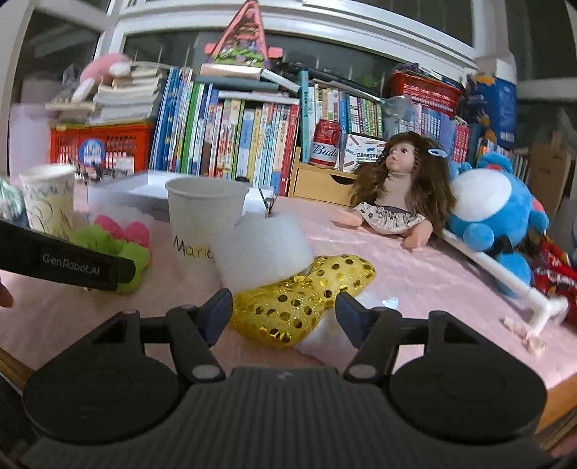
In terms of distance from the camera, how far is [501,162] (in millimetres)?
417

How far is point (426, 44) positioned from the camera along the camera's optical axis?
63.8 centimetres

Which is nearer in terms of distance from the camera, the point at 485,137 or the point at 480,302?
the point at 480,302

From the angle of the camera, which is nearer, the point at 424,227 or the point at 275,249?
the point at 275,249

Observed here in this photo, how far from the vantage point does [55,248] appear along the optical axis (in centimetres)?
8.9

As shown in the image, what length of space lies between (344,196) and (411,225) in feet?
0.79

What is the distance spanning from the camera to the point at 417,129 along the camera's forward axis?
2.025 ft

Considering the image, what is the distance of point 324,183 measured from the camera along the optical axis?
642 mm

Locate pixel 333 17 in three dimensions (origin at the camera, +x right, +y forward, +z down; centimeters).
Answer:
(15.2, 63.7, -65.9)

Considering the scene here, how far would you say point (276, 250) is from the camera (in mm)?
186

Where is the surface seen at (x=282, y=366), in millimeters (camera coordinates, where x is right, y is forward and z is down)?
(-1, 165, 92)

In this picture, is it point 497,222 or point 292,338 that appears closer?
point 292,338

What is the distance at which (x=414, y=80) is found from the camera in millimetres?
602

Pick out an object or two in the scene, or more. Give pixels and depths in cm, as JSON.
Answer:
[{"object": "white foam block", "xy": [260, 249], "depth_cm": 18.8}, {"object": "green scrunchie", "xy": [119, 249], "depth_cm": 20.7}, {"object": "gold sequinned bow", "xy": [299, 299], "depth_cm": 16.7}]

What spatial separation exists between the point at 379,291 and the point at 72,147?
2.725 feet

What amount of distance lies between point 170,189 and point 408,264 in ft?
1.09

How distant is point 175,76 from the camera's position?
1.797ft

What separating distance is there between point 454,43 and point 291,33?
1.862 ft
